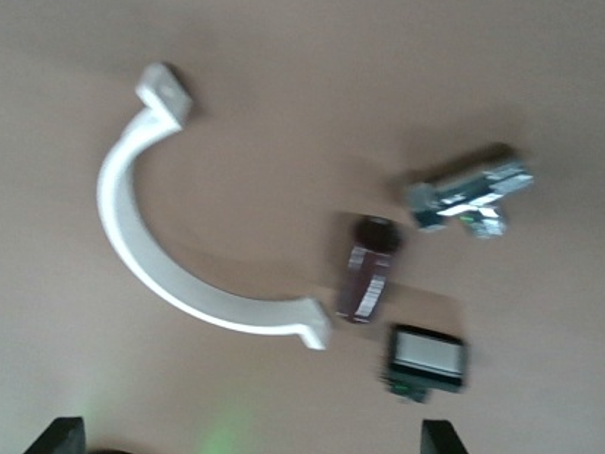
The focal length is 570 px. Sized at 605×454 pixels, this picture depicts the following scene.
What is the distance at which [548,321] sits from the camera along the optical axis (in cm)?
34.9

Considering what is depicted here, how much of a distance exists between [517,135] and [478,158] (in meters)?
0.022

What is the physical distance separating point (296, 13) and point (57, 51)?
0.423 feet

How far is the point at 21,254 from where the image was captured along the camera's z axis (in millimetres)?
398

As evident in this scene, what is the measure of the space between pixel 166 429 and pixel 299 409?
0.477 feet

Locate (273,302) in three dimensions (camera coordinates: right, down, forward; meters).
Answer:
(-0.020, 0.051, 0.381)

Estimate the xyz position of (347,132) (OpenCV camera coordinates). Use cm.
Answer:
(2.3, -4.8, 29.2)

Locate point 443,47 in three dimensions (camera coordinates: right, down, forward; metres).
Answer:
(0.063, -0.080, 0.256)

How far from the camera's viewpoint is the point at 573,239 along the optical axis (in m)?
0.308

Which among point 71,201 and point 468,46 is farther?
point 71,201

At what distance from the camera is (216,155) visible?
31.5 centimetres

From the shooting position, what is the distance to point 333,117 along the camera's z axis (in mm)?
288

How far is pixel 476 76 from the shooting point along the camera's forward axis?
0.860ft

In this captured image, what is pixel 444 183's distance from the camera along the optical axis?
290 mm

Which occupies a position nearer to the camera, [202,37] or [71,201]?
[202,37]

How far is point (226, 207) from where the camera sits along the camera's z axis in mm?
338

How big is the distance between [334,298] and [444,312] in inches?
2.75

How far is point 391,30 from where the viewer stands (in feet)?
0.838

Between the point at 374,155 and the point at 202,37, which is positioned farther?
the point at 374,155

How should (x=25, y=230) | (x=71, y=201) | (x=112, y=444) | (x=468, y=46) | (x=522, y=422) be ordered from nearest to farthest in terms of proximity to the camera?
1. (x=468, y=46)
2. (x=71, y=201)
3. (x=25, y=230)
4. (x=522, y=422)
5. (x=112, y=444)

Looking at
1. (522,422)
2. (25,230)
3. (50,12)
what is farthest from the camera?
(522,422)

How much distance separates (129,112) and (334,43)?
119mm

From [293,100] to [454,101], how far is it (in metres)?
0.078
